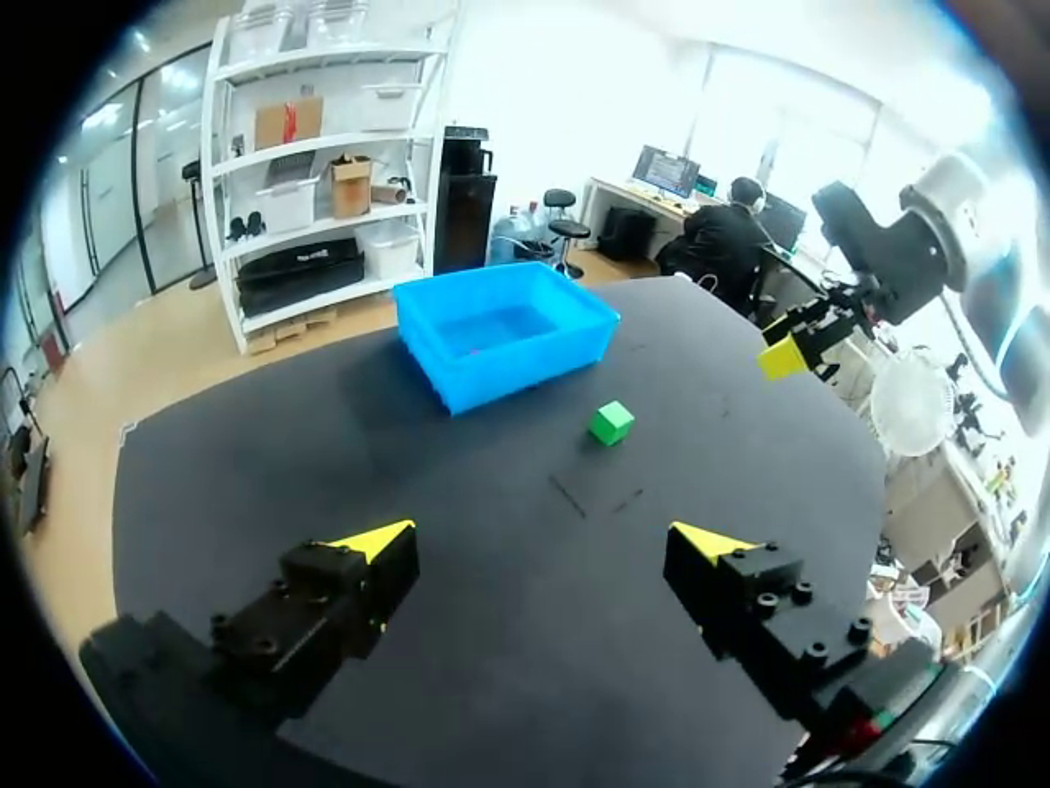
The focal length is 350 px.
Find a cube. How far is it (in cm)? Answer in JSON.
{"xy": [611, 421], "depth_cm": 33.3}
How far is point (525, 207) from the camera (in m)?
2.149
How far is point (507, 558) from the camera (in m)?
0.243
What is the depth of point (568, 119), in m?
1.886
